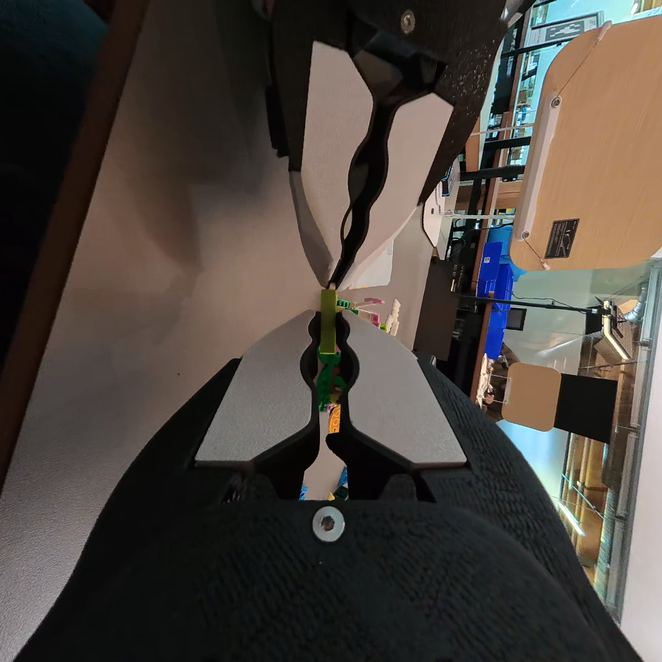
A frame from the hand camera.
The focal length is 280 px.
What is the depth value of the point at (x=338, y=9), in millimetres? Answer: About 95 mm
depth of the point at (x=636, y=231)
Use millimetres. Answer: About 481 mm
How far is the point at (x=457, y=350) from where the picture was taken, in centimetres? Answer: About 187.9 cm
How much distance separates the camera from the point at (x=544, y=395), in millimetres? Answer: About 1481 mm
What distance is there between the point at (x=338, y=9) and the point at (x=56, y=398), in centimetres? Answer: About 16.7 cm
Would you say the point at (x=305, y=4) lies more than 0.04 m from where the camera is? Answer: Yes
